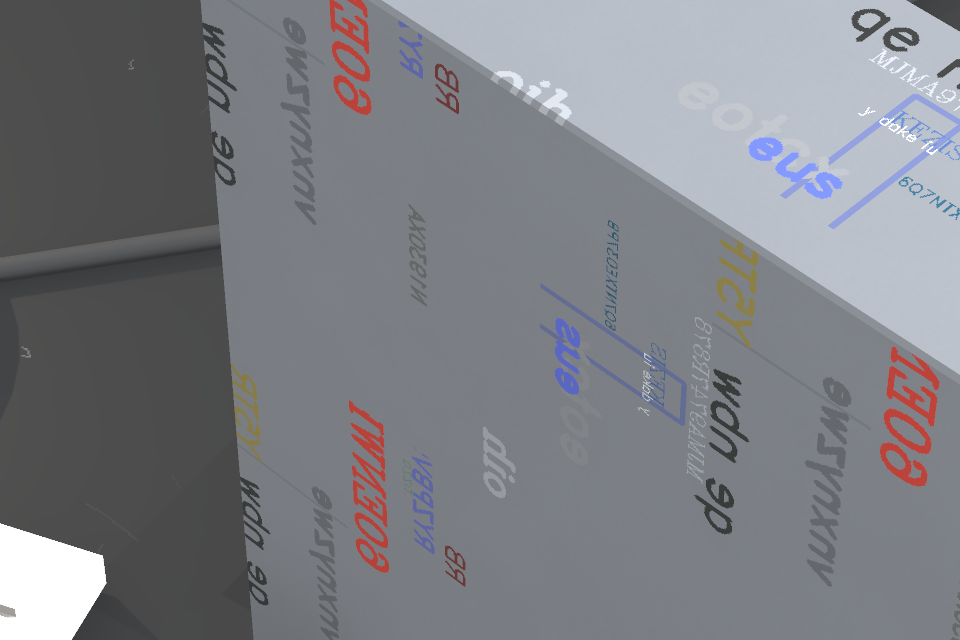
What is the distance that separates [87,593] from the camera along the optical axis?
82.6cm

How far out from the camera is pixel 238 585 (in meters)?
0.838

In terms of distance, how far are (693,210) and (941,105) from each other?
0.043 m

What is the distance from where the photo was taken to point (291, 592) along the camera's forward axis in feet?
2.208

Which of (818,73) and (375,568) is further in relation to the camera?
(375,568)

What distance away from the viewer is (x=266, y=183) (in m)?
0.595

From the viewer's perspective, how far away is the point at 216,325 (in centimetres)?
89.7

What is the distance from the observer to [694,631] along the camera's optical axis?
571 mm

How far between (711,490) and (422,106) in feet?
0.244

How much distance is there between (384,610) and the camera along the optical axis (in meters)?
0.648

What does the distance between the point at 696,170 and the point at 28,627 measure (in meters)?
0.340

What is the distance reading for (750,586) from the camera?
552 millimetres

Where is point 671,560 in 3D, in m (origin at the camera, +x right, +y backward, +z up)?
(0.031, -0.565, -0.039)

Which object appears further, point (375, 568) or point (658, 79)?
point (375, 568)

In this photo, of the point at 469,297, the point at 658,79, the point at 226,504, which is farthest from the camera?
the point at 226,504

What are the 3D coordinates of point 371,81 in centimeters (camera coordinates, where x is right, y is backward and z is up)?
(-1.7, -55.3, 3.7)

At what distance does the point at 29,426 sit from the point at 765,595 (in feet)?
1.181

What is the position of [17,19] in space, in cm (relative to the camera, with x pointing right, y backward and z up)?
(-12.9, -98.0, 8.4)

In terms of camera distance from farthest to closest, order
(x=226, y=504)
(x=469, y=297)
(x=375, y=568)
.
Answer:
1. (x=226, y=504)
2. (x=375, y=568)
3. (x=469, y=297)

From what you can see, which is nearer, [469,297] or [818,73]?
[818,73]

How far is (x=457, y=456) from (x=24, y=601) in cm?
24.4

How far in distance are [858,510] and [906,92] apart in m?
0.063

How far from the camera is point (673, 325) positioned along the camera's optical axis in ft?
1.731
